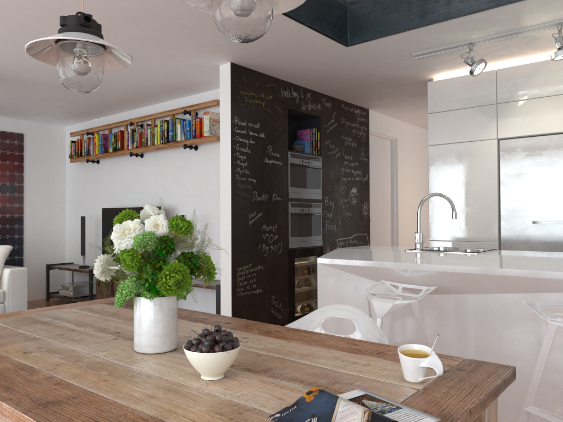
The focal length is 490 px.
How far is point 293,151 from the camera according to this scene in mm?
4965

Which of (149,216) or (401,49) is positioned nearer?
(149,216)

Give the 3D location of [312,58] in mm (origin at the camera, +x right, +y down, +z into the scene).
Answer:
(267, -1313, 4197)

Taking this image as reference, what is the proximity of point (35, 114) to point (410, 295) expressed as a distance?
5.65 meters

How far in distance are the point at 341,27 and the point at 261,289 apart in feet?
7.84

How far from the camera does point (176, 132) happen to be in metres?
5.34

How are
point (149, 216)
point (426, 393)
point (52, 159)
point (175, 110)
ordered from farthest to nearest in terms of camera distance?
1. point (52, 159)
2. point (175, 110)
3. point (149, 216)
4. point (426, 393)

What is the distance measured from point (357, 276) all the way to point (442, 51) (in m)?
2.11

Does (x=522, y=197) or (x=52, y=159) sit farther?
(x=52, y=159)

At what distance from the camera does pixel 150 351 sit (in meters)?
1.44

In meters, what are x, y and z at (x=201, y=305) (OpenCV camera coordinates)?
(-0.87, 1.03, 5.31)

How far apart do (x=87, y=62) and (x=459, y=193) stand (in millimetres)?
3646

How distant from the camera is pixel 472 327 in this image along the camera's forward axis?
2646mm

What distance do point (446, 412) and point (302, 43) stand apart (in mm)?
3328

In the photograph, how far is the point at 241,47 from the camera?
3.91m

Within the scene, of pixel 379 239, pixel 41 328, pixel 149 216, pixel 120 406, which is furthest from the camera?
pixel 379 239

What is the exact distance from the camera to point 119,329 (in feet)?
5.78

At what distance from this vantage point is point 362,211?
602 centimetres

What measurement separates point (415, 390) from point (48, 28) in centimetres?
354

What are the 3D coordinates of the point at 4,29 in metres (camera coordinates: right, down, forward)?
(-2.00, -1.31, 3.51)

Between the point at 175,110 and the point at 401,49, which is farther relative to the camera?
the point at 175,110

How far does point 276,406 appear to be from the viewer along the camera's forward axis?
40.9 inches

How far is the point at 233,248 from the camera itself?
4279 millimetres
